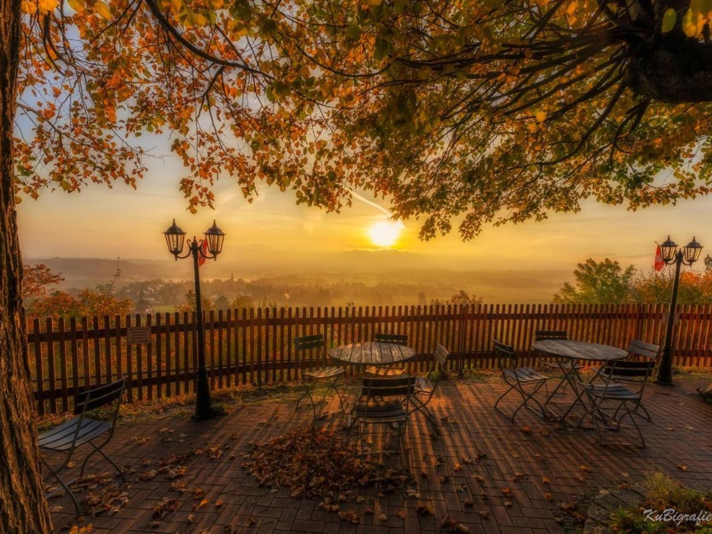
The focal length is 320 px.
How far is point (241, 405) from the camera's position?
5816mm

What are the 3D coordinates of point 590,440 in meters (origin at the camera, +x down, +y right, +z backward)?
(2.53, 3.43, -4.69)

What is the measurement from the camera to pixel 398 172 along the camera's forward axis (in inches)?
273

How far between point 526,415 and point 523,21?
5965 mm

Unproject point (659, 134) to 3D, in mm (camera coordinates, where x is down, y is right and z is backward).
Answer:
(-2373, 5451, -5759)

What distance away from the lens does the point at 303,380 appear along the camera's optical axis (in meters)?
5.84

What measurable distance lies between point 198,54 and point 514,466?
577 cm

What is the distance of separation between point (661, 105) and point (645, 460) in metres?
5.76

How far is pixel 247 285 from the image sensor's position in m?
24.9

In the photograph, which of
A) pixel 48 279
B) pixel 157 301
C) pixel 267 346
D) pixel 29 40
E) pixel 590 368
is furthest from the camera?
pixel 157 301

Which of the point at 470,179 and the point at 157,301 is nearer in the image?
the point at 470,179

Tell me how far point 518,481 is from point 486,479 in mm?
355

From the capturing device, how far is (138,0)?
10.3ft

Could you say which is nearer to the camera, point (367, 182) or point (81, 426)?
point (81, 426)

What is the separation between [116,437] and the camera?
4.59 m

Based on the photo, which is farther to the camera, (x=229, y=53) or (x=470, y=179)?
(x=470, y=179)

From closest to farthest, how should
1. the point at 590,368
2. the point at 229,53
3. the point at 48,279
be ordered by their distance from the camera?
the point at 229,53 < the point at 590,368 < the point at 48,279

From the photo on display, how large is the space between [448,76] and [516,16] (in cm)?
224

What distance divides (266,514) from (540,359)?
5.58 metres

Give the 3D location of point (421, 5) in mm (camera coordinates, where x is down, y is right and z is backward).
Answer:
(-2693, 673, -3315)

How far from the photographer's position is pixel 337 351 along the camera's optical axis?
5.46 meters

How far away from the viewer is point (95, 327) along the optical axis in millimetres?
5536

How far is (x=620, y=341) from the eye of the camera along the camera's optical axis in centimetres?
845
